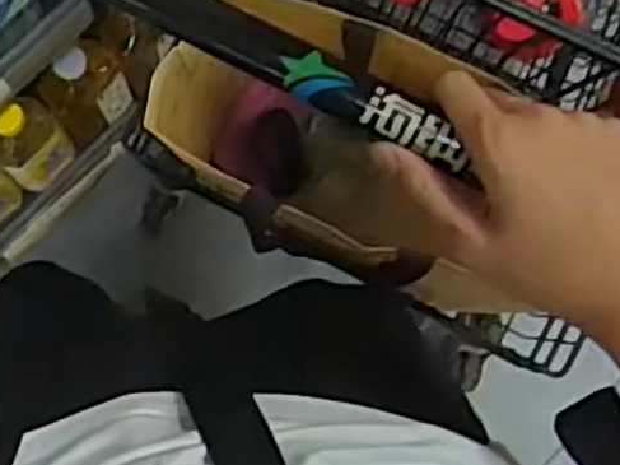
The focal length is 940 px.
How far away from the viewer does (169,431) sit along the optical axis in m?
0.457

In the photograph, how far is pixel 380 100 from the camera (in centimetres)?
45.2

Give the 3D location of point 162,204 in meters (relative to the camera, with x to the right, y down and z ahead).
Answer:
(-0.219, -0.041, 1.375)

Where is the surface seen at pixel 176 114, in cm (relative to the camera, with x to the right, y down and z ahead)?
(-10.3, -9.1, 71.1)

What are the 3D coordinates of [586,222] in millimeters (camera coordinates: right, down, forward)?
(120, -5, 429)

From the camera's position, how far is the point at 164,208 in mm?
1372

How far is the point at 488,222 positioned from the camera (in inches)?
17.24

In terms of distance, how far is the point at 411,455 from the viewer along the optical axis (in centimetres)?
44.6

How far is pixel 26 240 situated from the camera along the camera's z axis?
50.60 inches

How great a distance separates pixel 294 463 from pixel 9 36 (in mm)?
664

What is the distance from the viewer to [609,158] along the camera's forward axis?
0.430 meters

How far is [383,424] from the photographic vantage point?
461 millimetres

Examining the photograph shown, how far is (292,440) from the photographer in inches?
17.43
